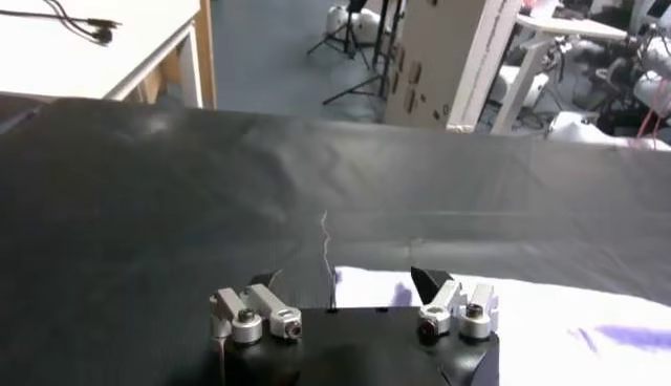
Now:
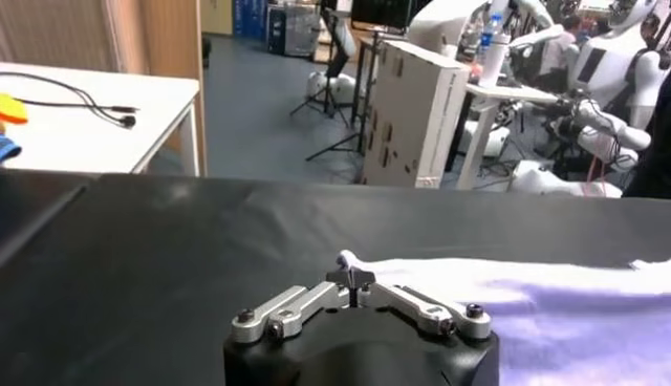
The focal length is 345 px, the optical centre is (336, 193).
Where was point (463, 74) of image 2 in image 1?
[515, 2]
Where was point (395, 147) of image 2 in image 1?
[424, 90]
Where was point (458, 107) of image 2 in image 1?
[503, 42]
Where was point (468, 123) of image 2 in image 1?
[503, 68]
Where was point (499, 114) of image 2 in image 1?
[543, 57]
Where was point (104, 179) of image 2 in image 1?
[59, 104]
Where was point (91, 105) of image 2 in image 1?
[62, 16]
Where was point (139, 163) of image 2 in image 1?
[118, 89]
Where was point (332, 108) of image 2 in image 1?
[353, 47]
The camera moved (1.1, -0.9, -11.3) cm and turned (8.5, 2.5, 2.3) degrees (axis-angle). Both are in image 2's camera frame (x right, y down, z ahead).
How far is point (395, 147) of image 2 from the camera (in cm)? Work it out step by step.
Same point in image 1: (424, 90)
Lens distortion: small
With the camera's turn undone = (424, 90) rotated by (-8.5, -2.5, -2.3) degrees = (403, 141)
Shift in x = 403 − 395 = 8 px, too small to triangulate
Estimated depth ≈ 156.9 cm
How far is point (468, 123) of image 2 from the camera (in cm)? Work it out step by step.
Same point in image 1: (503, 68)
Lens distortion: small
With the camera's turn undone = (503, 68) rotated by (-8.5, -2.5, -2.3) degrees = (475, 119)
Shift in x = 475 − 468 = 7 px, too small to triangulate
Estimated depth ≈ 276.0 cm
